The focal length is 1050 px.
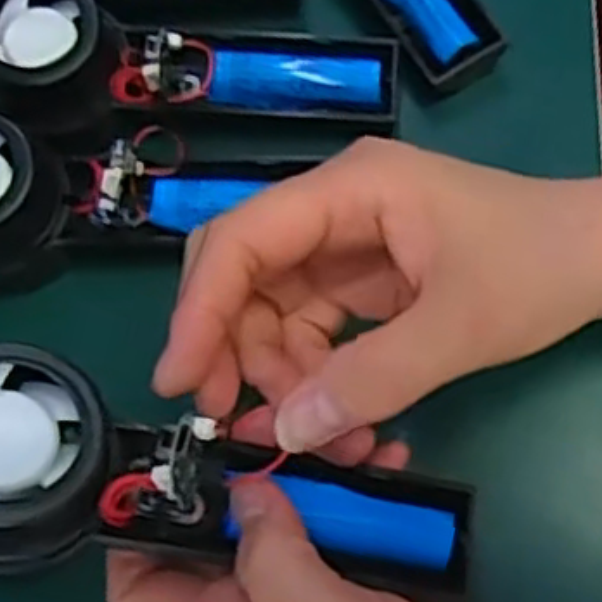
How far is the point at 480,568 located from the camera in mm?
406

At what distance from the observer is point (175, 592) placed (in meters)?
0.289

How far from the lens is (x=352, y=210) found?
0.282 m

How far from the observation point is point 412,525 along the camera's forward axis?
0.309 m

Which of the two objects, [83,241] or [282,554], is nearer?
[282,554]

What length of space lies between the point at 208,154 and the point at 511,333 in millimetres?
189

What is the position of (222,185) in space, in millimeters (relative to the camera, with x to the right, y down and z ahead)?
(-29, -43, 406)

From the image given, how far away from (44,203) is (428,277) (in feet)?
0.618

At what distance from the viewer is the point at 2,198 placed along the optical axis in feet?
1.273

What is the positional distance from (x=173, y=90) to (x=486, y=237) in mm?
189

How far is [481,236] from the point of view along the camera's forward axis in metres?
0.280

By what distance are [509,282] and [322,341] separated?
0.231 feet

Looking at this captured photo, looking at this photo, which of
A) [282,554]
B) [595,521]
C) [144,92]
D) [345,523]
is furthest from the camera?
[144,92]

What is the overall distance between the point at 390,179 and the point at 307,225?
0.084ft

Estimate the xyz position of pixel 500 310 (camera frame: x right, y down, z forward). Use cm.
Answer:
(5.4, 0.3, 27.9)

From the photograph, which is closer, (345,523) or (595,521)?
(345,523)

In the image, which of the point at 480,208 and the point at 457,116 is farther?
the point at 457,116

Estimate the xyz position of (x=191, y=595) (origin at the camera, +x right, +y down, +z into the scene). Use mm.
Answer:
(-29, 80, 286)

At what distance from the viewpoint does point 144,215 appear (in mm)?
409

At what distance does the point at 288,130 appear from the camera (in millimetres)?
425

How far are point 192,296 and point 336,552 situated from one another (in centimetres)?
8.6

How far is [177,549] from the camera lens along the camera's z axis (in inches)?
11.44

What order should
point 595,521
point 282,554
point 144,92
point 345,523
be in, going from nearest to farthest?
point 282,554 < point 345,523 < point 595,521 < point 144,92
